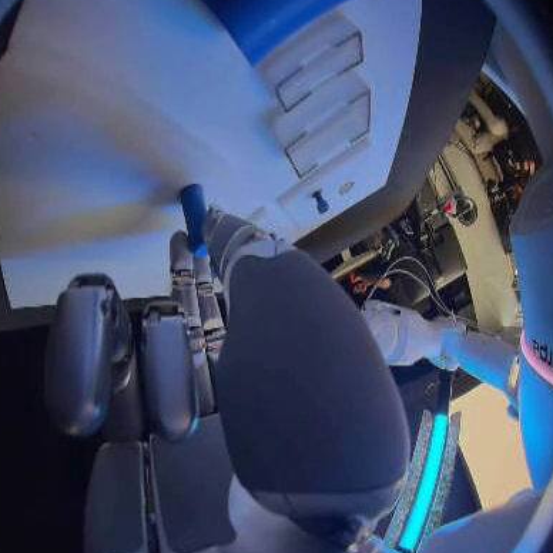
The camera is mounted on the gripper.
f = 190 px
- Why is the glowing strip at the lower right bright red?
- The glowing strip isn't red; it is bright cyan blue.
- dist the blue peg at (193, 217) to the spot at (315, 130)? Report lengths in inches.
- 3.6 in
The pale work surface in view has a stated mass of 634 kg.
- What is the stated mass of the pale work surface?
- 634 kg
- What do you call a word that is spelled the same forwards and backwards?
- A word that reads the same in both directions is called a palindrome.
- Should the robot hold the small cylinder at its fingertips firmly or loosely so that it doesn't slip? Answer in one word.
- Firmly
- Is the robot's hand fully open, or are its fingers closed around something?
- Closed around something
